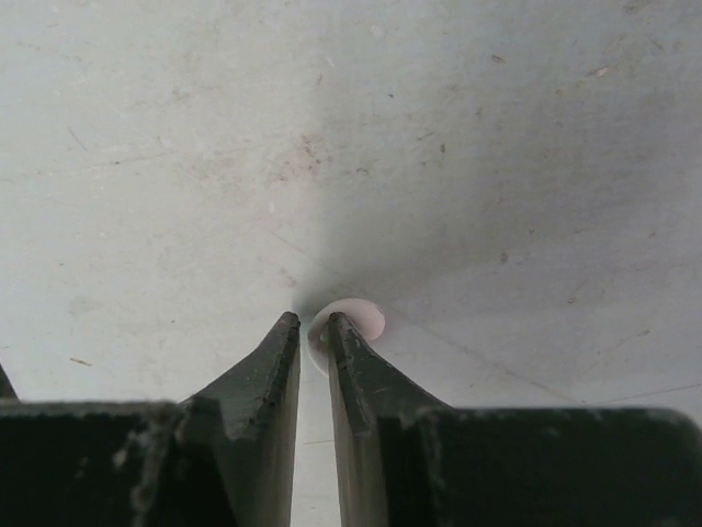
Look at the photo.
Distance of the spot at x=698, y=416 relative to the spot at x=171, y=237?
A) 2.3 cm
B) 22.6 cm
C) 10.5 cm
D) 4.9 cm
B
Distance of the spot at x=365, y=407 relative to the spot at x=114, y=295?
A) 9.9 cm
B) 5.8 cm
A
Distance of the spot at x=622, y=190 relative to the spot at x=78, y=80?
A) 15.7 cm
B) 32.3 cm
A
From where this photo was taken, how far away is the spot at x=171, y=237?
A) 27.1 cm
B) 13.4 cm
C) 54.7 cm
B
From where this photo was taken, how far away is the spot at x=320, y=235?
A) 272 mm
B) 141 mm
B
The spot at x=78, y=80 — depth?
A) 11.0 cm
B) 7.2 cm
A
